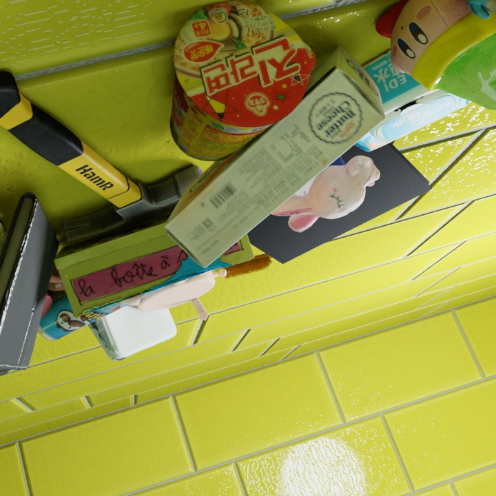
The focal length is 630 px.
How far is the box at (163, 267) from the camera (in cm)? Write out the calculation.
Endpoints: (68, 301), (247, 236)
Actual size ~ 22.8 cm
Size in pixels = sqrt((247 - 68)**2 + (301 - 236)**2) = 190 px
Depth = focal length * actual size / size in pixels = 630 * 22.8 / 190 = 75.6 cm
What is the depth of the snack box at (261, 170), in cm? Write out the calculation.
Endpoints: (183, 248), (368, 75)
Actual size ~ 23.0 cm
Size in pixels = sqrt((368 - 183)**2 + (248 - 75)**2) = 253 px
Depth = focal length * actual size / size in pixels = 630 * 23.0 / 253 = 57.3 cm
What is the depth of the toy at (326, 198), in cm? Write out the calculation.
Endpoints: (289, 228), (372, 159)
Actual size ~ 10.6 cm
Size in pixels = sqrt((372 - 289)**2 + (228 - 159)**2) = 108 px
Depth = focal length * actual size / size in pixels = 630 * 10.6 / 108 = 61.8 cm
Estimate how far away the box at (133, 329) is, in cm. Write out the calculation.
Endpoints: (99, 343), (170, 313)
Actual size ~ 12.6 cm
Size in pixels = sqrt((170 - 99)**2 + (343 - 313)**2) = 77 px
Depth = focal length * actual size / size in pixels = 630 * 12.6 / 77 = 103.1 cm
